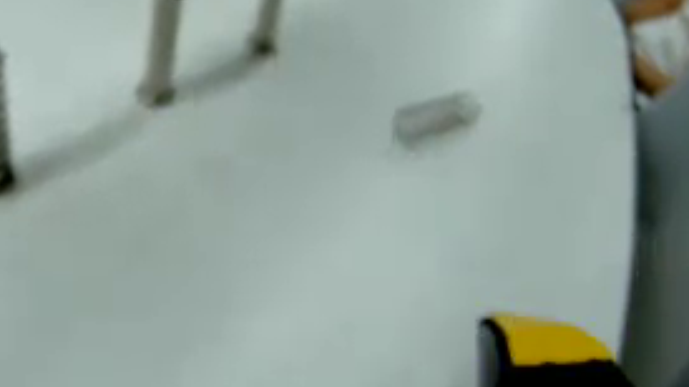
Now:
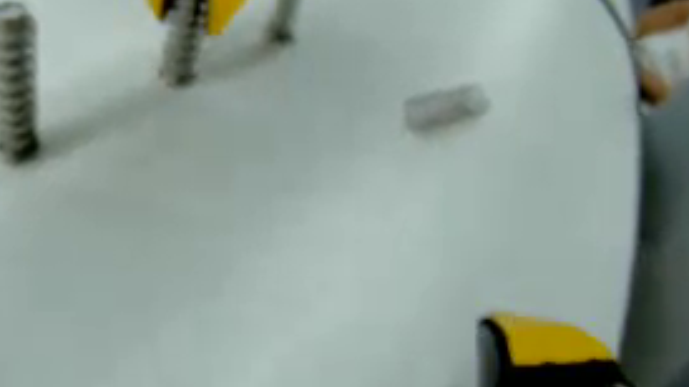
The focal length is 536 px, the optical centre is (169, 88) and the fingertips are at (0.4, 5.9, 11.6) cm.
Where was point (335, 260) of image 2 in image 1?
[324, 282]
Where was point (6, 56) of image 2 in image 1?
out of view
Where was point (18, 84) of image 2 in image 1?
out of view
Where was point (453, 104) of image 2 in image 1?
[446, 113]
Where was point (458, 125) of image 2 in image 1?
[451, 134]
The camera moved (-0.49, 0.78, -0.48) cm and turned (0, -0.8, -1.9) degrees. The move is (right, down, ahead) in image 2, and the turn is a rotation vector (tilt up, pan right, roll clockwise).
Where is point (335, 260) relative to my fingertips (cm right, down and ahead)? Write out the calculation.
In image 1: (324, 282)
Lens distortion: too large to triangulate
Estimated depth ≈ 16.5 cm
Right of the camera ≈ 5.5 cm
Down from the camera ≈ 5.7 cm
From the fingertips = (right, down, depth) - fingertips = (5.5, 5.7, 16.5) - (0.4, 5.9, 11.6) = (5.1, -0.2, 4.9) cm
Between the fingers? no
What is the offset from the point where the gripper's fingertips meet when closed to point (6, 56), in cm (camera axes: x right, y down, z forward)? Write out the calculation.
In image 1: out of view, so can't triangulate
Estimated depth ≈ 16.1 cm
Right of the camera ≈ -5.1 cm
Down from the camera ≈ -1.0 cm
From the fingertips = (right, down, depth) - fingertips = (-5.1, -1.0, 16.1) - (0.4, 5.9, 11.6) = (-5.5, -6.9, 4.5) cm
Between the fingers? no
